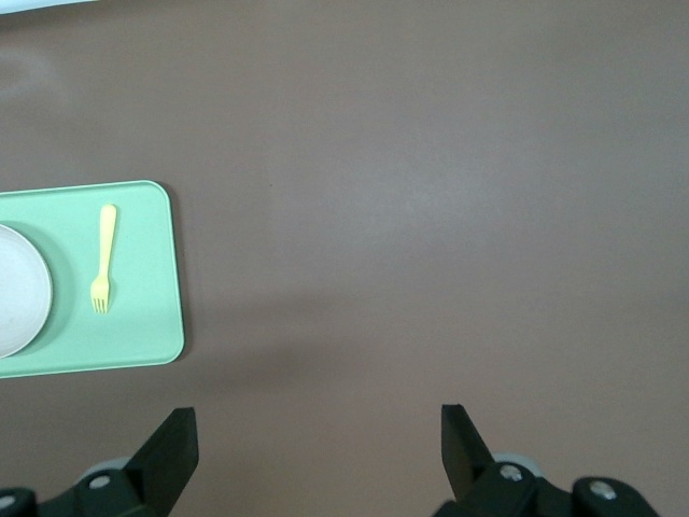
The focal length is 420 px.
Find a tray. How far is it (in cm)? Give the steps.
Position in the image: (140, 333)
Edges: (77, 186), (93, 369)
Size in the image = √((93 - 77)² + (369 - 186)²) = 184 px
Actual size ≈ 26.8 cm
Distance from the camera = focal length × actual size / size in the image = 420 × 26.8 / 184 = 61.2 cm
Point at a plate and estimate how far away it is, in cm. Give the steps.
Position in the image: (25, 275)
Edges: (25, 238), (25, 346)
Size in the image = 346 - 238 = 108 px
Actual size ≈ 15.4 cm
Distance from the camera = focal length × actual size / size in the image = 420 × 15.4 / 108 = 59.9 cm
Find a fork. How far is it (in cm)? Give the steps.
Position in the image: (109, 212)
Edges: (98, 312), (107, 205)
Size in the image = √((107 - 98)² + (312 - 205)²) = 107 px
Actual size ≈ 15.6 cm
Distance from the camera = focal length × actual size / size in the image = 420 × 15.6 / 107 = 61.2 cm
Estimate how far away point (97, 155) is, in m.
0.59
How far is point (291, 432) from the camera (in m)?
0.62
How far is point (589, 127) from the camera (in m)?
0.59
